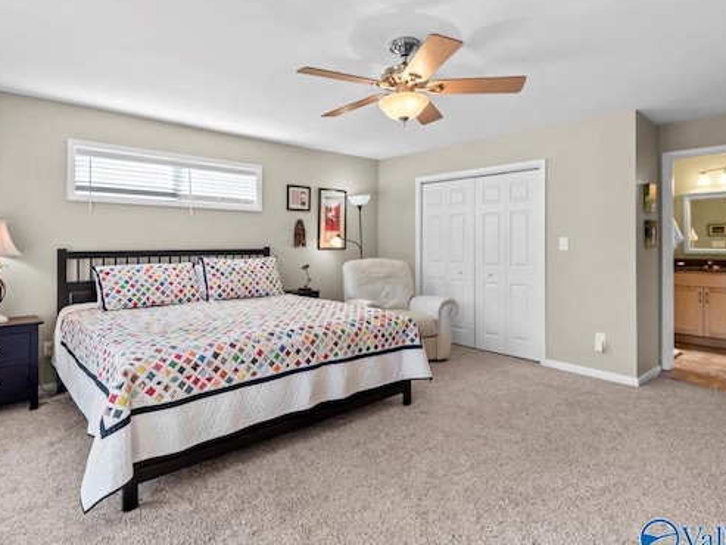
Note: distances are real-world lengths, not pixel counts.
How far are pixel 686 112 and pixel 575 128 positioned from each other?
850 mm

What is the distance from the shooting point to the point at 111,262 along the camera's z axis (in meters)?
3.67

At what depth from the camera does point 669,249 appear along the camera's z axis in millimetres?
4576

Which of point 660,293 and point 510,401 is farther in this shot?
point 660,293

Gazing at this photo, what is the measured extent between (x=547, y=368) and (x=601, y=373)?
0.45 m

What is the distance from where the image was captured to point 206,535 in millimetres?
1814

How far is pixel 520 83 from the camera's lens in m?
2.39

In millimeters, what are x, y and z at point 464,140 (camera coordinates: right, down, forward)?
(1127, -1494, 5023)

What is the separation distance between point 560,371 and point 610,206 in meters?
1.60

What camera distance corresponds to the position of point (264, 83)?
10.1 ft

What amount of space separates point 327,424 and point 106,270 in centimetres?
217

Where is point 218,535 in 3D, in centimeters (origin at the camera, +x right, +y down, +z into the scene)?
(-61, 110, 182)

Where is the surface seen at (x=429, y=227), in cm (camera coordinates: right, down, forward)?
(81, -57, 562)

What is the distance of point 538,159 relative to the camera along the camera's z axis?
455cm

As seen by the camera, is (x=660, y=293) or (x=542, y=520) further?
(x=660, y=293)

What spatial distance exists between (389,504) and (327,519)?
0.31 m

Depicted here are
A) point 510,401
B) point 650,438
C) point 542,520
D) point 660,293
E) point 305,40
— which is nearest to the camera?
point 542,520

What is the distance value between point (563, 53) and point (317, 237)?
3323 mm

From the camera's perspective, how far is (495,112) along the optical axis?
395 cm

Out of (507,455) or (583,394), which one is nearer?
(507,455)

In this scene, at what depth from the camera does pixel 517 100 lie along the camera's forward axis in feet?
12.0

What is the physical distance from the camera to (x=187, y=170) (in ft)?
13.8

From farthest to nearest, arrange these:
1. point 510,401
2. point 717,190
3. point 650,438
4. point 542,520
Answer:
point 717,190
point 510,401
point 650,438
point 542,520
